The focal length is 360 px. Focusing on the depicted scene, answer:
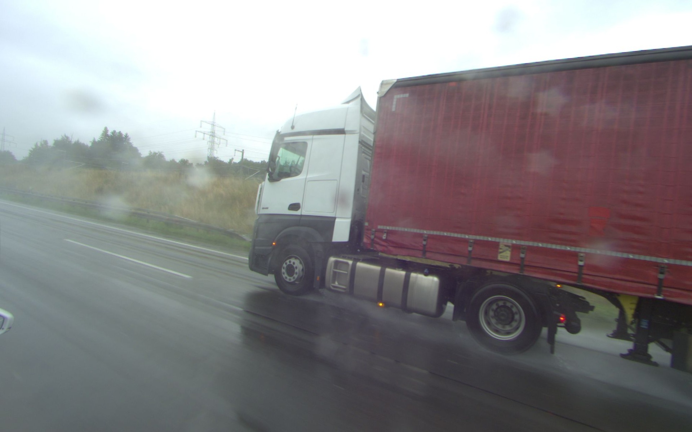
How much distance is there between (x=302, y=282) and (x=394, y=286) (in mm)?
1990

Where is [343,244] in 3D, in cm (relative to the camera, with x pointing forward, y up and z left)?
(637, -32, 8)

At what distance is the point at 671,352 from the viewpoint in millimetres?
5568

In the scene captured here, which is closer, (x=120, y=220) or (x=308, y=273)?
(x=308, y=273)

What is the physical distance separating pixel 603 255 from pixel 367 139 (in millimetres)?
3887

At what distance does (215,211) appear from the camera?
80.1 feet

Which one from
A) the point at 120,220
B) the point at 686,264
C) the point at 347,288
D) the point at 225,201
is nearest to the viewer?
the point at 686,264

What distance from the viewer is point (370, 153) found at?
6.27 meters

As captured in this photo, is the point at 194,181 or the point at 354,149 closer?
the point at 354,149

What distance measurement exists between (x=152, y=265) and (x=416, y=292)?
6240 millimetres

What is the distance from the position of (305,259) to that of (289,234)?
57 cm

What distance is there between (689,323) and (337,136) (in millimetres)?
5586

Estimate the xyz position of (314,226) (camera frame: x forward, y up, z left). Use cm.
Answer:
(673, -2, 63)

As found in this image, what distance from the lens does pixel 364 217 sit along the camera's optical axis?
622 centimetres

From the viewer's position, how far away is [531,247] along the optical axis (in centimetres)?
488

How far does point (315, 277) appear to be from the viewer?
6655 mm

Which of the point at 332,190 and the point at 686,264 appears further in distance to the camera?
the point at 332,190

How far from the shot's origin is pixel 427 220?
18.3 feet

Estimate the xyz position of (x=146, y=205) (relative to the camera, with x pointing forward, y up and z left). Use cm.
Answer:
(2807, 152, 1587)

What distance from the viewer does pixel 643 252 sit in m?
4.21

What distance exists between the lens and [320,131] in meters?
6.95

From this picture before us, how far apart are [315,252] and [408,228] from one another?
2.06 m

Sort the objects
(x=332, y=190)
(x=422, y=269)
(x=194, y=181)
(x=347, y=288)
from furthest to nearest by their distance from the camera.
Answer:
(x=194, y=181) → (x=332, y=190) → (x=347, y=288) → (x=422, y=269)
